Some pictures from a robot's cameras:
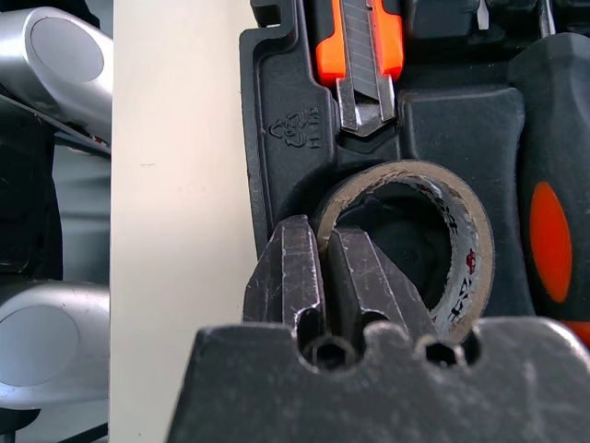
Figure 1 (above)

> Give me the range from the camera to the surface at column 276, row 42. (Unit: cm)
11.2
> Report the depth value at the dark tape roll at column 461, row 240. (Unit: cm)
10.5
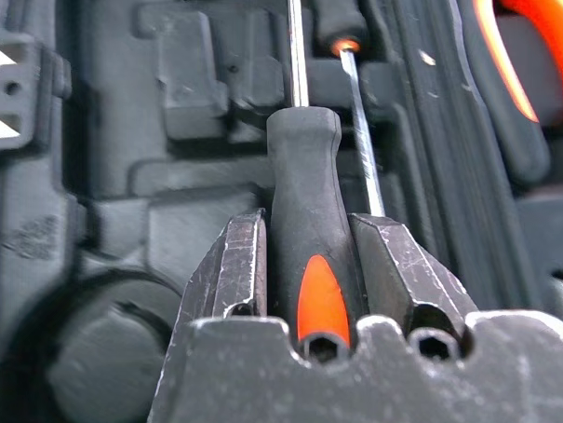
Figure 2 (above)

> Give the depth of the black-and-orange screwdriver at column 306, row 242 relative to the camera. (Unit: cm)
8.3
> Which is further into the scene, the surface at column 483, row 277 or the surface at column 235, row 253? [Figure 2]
surface at column 483, row 277
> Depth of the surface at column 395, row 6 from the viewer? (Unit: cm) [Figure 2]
13.7
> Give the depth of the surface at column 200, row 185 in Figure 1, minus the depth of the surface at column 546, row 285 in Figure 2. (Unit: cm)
3.1
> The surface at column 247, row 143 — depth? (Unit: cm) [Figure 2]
12.8
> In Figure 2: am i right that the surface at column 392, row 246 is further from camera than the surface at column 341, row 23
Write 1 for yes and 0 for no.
0
